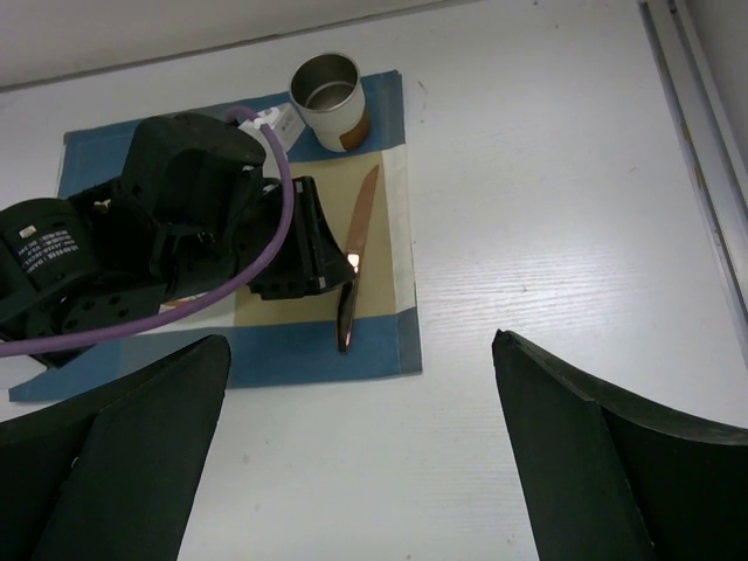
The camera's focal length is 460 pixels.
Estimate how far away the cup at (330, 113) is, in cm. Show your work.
Real span ≈ 10.3 cm
Endpoints: (318, 55), (339, 151)
Span in pixels = sqrt((339 - 318)^2 + (151 - 55)^2) = 98 px
Distance = focal length * real span / span in pixels = 460 * 10.3 / 98 = 48.3 cm
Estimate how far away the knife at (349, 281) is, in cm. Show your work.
Real span ≈ 20.1 cm
Endpoints: (338, 349), (367, 174)
Span in pixels = sqrt((367 - 338)^2 + (349 - 174)^2) = 177 px
Distance = focal length * real span / span in pixels = 460 * 20.1 / 177 = 52.2 cm
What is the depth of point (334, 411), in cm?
45.3
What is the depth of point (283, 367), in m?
0.474
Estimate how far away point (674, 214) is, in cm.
45.3
